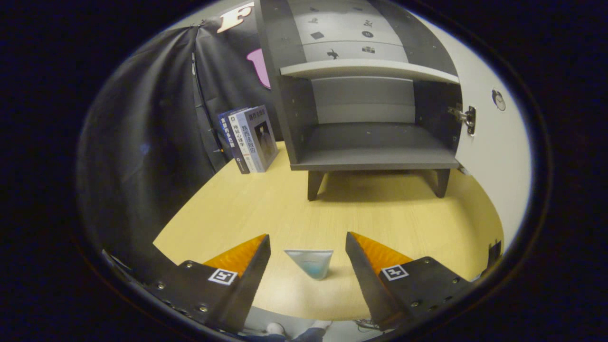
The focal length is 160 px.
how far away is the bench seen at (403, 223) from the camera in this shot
Roughly 27 centimeters from the viewpoint.
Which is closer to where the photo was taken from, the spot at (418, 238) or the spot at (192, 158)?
The spot at (418, 238), by the look of it.
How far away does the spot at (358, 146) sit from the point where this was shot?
32 centimeters or so.
